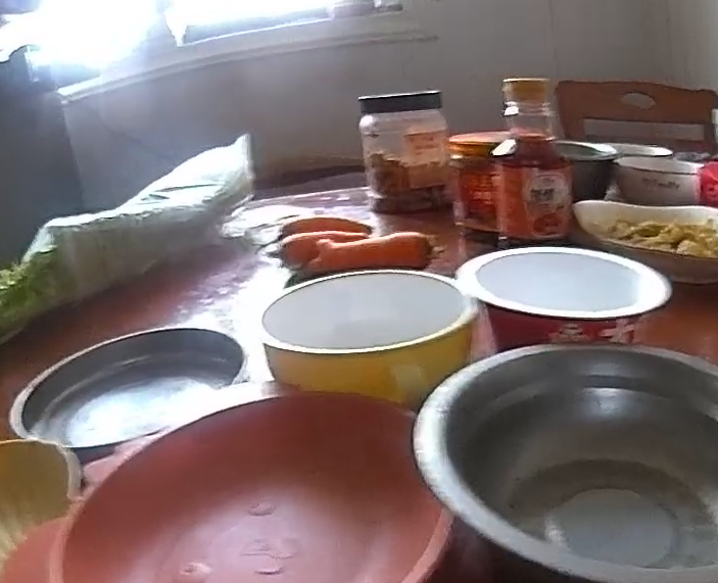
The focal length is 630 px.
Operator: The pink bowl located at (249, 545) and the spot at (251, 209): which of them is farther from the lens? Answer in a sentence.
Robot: Between the spot at (251, 209) and the pink bowl located at (249, 545), the one that lies farther from the camera is the spot at (251, 209).
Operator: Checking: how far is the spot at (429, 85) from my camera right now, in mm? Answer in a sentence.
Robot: The spot at (429, 85) has a depth from the camera of 1502 millimetres.
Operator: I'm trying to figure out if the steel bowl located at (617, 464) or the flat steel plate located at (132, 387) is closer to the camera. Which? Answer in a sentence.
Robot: Out of the steel bowl located at (617, 464) and the flat steel plate located at (132, 387), closest to the camera is the steel bowl.
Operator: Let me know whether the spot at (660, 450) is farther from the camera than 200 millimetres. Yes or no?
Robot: yes
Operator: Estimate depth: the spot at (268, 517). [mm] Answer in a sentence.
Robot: The spot at (268, 517) has a depth from the camera of 232 millimetres.
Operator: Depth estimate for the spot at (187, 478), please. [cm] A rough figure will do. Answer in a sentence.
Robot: The depth of the spot at (187, 478) is 24 centimetres.
